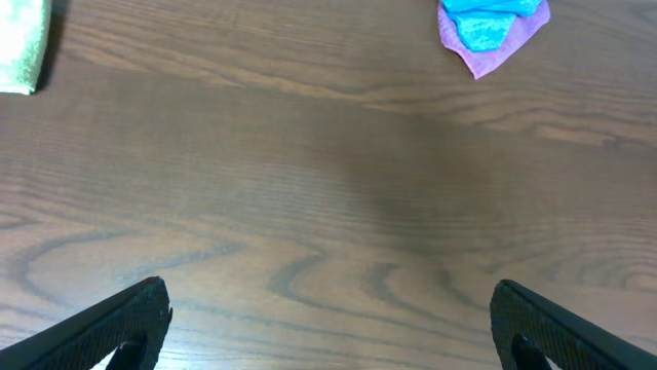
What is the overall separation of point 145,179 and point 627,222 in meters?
0.561

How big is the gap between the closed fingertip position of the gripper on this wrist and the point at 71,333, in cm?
5.8

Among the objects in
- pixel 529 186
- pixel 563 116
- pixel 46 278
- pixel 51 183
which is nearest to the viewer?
pixel 46 278

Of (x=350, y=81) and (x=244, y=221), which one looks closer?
(x=244, y=221)

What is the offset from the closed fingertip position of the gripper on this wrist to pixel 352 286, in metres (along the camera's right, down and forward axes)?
(0.028, 0.069, 0.241)

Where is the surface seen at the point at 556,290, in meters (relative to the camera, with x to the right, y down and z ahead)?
(0.256, 0.118, 0.364)

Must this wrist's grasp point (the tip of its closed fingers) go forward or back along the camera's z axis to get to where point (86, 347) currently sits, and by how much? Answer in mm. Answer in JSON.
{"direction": "back", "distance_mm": 30}

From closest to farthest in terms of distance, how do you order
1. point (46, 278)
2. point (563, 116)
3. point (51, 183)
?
1. point (46, 278)
2. point (51, 183)
3. point (563, 116)

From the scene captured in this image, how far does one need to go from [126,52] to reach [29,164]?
0.156 m

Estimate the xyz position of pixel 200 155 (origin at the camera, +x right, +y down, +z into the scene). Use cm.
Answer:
(-13.3, -2.9, 35.5)

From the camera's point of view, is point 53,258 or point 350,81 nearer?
point 53,258

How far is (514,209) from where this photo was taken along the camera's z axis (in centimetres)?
38.8

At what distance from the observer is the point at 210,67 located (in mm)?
388

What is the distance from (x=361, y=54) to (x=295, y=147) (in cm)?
15.6

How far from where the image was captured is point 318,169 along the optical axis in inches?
14.50

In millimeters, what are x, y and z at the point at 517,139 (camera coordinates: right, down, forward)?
(243, -56, 418)

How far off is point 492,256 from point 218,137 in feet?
1.078

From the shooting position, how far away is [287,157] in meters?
0.368

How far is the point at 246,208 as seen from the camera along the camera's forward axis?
34.5 cm

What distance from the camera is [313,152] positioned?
374 mm

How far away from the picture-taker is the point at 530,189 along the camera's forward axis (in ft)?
1.307

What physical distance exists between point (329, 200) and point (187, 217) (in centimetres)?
14.6

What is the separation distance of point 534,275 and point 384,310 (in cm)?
17.7

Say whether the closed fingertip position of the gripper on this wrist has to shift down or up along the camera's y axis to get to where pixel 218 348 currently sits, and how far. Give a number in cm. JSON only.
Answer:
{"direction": "down", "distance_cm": 11.6}

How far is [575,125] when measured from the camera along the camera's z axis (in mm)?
438

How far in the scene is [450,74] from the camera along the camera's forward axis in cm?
43.4

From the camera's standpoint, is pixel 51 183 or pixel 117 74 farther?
pixel 117 74
